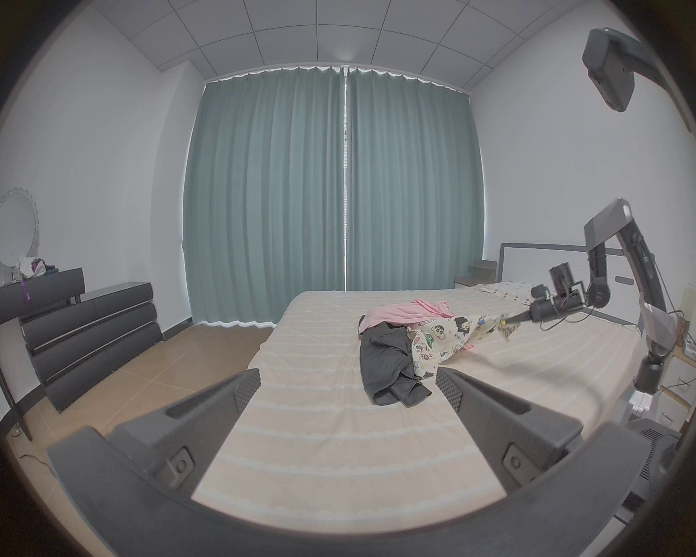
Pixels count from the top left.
By what amount is pixel x=206, y=307 deeper than pixel x=383, y=436? [m] A rough figure will do. Digits only. Answer: 1.4
Check if pixel x=217, y=223 is closer to camera than pixel x=271, y=363. Answer: No.
What distance separates pixel x=256, y=127 from the camera? [m] A rough figure will do. Digits only. Answer: 1.5
Range to pixel x=238, y=313? [m] A rough figure will do. Digits only. Answer: 1.8
does the camera sit more than 4 m from pixel x=344, y=120 Answer: No.
Please compute the straight-line distance between pixel x=383, y=436 and pixel x=238, y=313. [m] A rough figure will do. Digits only. Answer: 1.9
